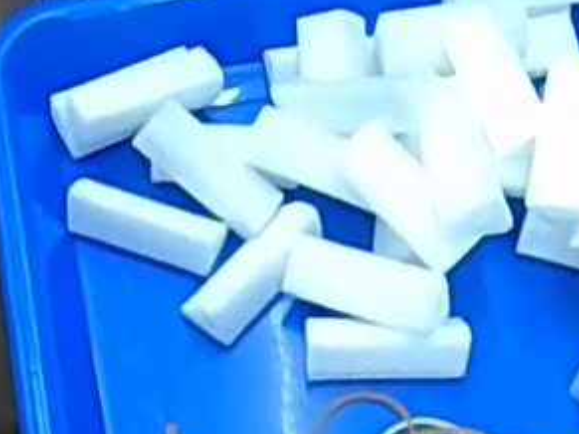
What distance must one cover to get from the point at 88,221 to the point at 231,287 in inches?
1.94

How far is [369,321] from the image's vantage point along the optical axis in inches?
13.79

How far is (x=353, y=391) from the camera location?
0.35 meters

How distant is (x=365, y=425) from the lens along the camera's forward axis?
13.70 inches

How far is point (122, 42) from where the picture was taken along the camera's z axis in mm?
392

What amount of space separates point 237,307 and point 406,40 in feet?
0.32

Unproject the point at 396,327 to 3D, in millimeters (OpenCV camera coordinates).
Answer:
(30, 31, 345)

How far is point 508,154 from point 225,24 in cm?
10.0

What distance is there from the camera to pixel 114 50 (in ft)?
1.29

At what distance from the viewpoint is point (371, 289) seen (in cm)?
35.1

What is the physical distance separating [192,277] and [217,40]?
0.08 meters

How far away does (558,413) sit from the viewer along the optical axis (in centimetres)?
35.3

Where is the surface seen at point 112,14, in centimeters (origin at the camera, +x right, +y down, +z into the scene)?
(-5.5, -6.2, 38.9)

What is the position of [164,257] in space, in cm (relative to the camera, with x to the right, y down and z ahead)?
(-3.7, 1.2, 36.8)

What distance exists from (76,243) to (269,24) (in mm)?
92

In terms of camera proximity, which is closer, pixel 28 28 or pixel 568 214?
pixel 568 214

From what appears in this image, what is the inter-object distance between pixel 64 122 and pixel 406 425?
139mm

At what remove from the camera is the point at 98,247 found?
37.4cm

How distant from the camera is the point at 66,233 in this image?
376mm
